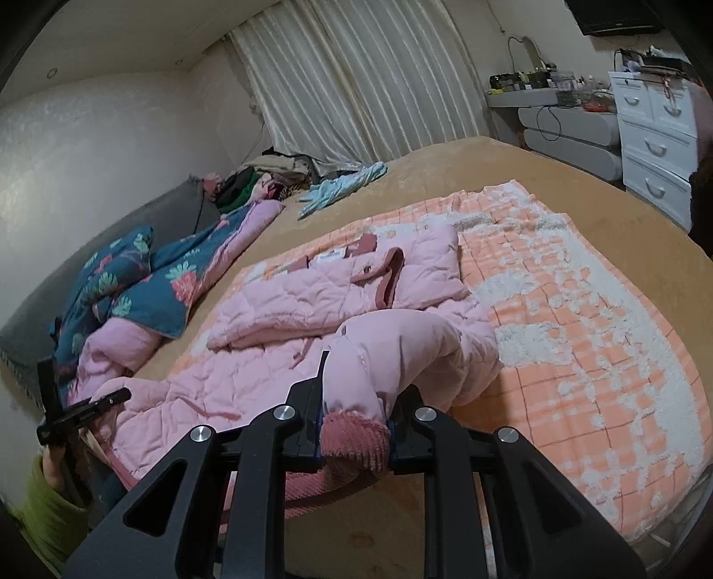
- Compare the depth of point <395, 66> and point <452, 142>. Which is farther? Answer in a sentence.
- In terms of distance to the camera, between point <395, 66> and point <452, 142> the larger belongs to point <395, 66>.
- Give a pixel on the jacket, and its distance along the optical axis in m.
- <289, 307>, 0.452m
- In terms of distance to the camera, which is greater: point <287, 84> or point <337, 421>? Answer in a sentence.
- Between point <287, 84> and point <337, 421>, the object deeper in the scene is point <287, 84>.
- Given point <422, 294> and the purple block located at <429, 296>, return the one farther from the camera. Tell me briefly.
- I can't spot any purple block.
